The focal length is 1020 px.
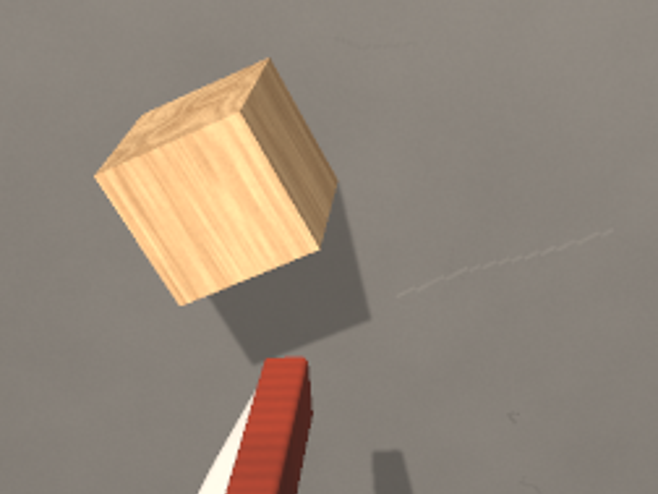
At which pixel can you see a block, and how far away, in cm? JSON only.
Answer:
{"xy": [223, 184], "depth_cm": 15.3}

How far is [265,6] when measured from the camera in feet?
0.541

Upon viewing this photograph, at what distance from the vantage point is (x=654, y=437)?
197 mm

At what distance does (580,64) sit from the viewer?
0.534ft

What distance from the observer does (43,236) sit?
0.191 metres

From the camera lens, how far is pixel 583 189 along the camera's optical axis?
6.83 inches

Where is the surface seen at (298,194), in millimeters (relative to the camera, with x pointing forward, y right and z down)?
(157, -4, -8)

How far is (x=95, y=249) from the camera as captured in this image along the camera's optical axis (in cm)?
19.1

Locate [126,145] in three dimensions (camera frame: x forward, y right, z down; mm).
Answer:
(163, -31, -16)

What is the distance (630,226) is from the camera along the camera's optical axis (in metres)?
0.176

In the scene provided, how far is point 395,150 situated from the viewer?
174 mm
